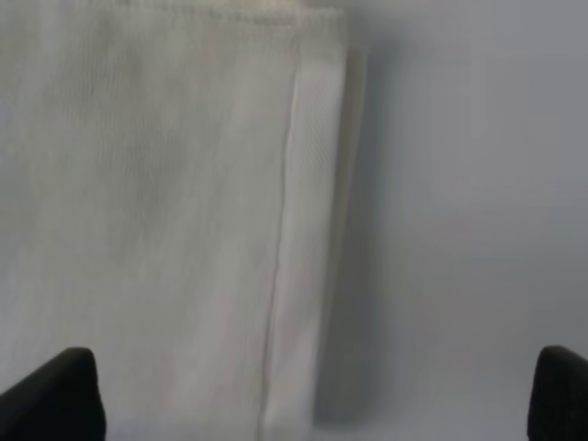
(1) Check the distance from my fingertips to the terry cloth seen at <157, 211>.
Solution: Roughly 0.113 m.
